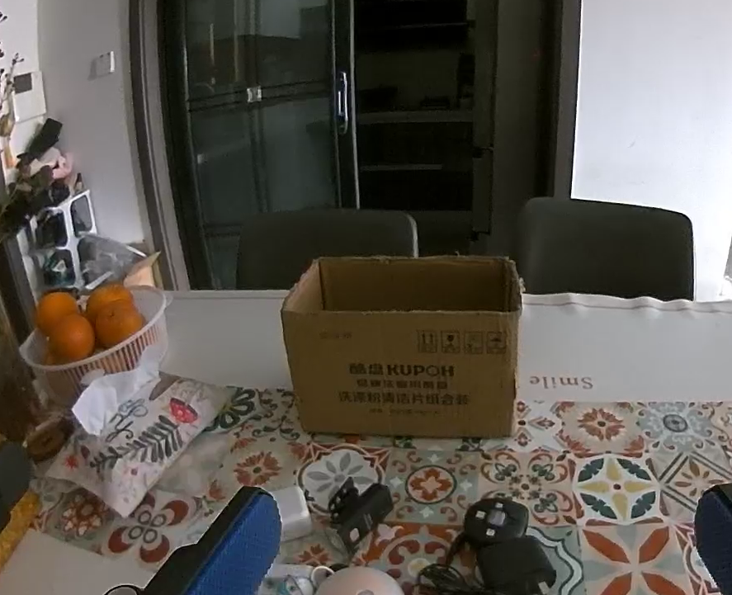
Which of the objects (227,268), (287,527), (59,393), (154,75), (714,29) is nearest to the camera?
(287,527)

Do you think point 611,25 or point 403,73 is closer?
point 611,25

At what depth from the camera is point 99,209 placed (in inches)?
77.31

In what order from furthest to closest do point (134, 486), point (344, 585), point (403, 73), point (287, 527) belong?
point (403, 73)
point (134, 486)
point (287, 527)
point (344, 585)

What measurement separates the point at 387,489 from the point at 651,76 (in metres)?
1.487

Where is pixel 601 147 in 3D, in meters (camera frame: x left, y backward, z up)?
(-0.718, -1.439, 0.494)

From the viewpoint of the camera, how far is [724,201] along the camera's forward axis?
1388 millimetres

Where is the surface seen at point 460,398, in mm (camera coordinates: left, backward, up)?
(-93, -496, -101)

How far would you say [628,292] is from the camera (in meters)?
0.918

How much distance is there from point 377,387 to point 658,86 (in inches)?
55.41

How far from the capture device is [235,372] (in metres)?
0.701

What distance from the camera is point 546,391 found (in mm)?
583

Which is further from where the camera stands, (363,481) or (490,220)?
(490,220)

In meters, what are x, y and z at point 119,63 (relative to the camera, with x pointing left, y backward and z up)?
(1.012, -1.678, 0.910)

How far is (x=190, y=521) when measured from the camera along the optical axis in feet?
1.501

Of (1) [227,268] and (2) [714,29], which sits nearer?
(2) [714,29]

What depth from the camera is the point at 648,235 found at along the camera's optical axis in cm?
90.7

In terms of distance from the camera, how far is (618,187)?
147.8 centimetres

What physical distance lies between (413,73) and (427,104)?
0.242 m

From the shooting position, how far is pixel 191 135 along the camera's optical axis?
1.859 meters

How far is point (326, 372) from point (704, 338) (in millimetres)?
566

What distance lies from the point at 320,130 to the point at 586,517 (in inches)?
63.24

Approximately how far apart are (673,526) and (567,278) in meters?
0.659
